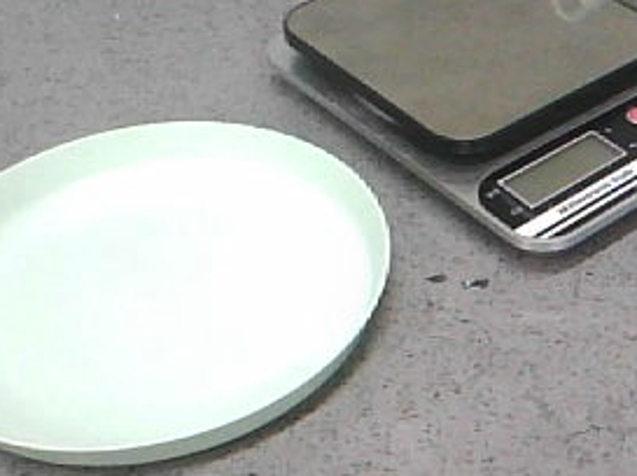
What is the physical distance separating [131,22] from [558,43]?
0.787 ft

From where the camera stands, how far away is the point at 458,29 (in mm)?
524

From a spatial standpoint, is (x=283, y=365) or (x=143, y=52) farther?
(x=143, y=52)

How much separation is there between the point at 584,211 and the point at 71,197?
21.6cm

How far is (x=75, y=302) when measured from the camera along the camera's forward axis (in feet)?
1.498

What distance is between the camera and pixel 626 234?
1.504ft

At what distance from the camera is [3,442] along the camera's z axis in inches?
15.10

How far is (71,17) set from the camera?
2.111 ft

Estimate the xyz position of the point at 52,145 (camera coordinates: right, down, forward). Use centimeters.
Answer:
(-12.0, -4.1, 55.0)

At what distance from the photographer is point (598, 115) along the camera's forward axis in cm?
48.7

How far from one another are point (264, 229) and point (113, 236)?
6.2 cm

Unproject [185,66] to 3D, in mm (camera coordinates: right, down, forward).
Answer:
(-65, -85, 593)

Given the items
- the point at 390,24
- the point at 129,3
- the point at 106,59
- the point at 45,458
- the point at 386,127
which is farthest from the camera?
the point at 129,3

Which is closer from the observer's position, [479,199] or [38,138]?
[479,199]

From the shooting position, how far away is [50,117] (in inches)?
22.37

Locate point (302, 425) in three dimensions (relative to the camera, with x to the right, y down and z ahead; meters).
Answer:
(-0.006, 0.065, 0.400)

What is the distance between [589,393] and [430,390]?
5.7 centimetres

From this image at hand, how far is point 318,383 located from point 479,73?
17.1cm

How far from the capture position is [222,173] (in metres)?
0.504

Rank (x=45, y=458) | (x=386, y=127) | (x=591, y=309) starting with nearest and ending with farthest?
(x=45, y=458), (x=591, y=309), (x=386, y=127)

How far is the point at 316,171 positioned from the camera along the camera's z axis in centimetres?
48.4

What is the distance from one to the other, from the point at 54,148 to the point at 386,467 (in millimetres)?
217

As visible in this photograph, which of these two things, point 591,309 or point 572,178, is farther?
point 572,178
